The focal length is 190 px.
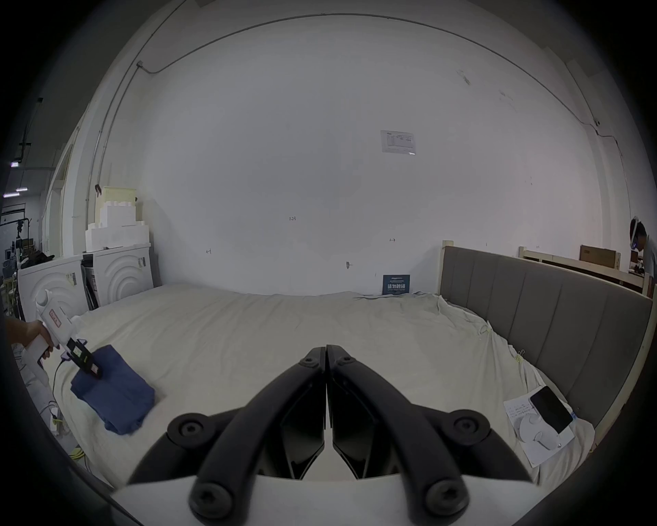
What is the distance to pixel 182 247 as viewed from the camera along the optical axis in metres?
1.24

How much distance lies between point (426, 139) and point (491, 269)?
94.6 cm

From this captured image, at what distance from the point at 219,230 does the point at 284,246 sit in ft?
1.63

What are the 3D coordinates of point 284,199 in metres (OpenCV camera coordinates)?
(-0.277, -0.400, 1.145)

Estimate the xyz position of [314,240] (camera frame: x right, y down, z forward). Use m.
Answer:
(-0.088, -0.142, 1.173)

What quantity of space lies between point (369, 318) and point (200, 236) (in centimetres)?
126.8

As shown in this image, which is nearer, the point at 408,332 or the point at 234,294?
the point at 408,332

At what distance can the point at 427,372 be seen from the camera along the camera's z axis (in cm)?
43.1

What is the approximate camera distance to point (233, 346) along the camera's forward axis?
0.57 metres

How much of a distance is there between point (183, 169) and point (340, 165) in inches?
48.36

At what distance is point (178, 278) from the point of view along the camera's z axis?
1.28m

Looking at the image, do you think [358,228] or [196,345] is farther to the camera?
[358,228]

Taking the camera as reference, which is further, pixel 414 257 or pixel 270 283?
pixel 270 283

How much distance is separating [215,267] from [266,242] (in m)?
0.45

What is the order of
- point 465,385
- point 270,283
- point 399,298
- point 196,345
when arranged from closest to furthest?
point 465,385 → point 196,345 → point 399,298 → point 270,283

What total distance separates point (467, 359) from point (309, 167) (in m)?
1.22

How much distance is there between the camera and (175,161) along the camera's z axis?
1.13 metres

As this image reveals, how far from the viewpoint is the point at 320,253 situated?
3.881ft

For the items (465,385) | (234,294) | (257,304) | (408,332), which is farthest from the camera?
(234,294)

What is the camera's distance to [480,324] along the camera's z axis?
0.58 meters

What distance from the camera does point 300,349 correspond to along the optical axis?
1.909ft

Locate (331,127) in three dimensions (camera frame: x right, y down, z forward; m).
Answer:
(0.016, -0.869, 1.050)

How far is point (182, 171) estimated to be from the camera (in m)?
1.15
